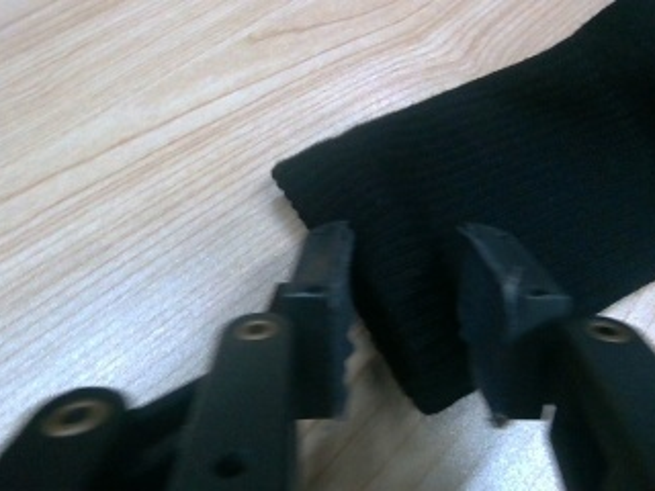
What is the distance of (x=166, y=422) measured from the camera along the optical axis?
0.07 metres

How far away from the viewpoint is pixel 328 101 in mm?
136

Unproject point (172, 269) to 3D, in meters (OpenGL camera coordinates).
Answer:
(-0.038, -0.006, -0.114)

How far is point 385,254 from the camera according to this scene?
97 millimetres

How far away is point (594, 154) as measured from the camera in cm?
11.5

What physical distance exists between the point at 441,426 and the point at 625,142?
9.3 centimetres

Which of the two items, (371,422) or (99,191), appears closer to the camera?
(371,422)

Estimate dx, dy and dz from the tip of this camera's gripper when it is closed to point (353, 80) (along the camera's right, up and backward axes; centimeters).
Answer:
(-1.1, 5.9, -2.7)

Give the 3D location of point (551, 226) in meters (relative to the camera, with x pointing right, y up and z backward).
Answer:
(0.054, 0.005, -0.103)

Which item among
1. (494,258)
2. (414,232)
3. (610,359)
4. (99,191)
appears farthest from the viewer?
(99,191)

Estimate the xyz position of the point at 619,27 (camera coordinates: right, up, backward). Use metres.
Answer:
(0.088, 0.066, -0.127)

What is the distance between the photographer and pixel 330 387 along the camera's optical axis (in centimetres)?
7.4

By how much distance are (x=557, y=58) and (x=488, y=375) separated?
0.10m

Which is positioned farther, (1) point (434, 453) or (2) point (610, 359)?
(1) point (434, 453)

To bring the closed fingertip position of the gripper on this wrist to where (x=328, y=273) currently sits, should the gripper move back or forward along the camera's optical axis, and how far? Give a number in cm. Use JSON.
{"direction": "back", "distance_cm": 3.4}

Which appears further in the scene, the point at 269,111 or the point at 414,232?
the point at 269,111

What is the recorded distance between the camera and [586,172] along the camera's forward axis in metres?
0.11

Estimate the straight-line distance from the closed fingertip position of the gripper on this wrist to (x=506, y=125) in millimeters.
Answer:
50

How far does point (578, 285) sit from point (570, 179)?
30 millimetres

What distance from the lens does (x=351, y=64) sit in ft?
0.47

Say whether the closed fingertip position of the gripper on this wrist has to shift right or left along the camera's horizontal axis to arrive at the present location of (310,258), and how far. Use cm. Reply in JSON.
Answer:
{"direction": "left", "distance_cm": 2.2}

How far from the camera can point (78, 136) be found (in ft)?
0.42

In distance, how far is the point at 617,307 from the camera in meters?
0.10

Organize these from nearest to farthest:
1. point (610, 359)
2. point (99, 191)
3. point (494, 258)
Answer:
point (610, 359), point (494, 258), point (99, 191)

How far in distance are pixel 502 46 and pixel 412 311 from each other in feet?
0.35

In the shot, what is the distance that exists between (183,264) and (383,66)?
0.09 meters
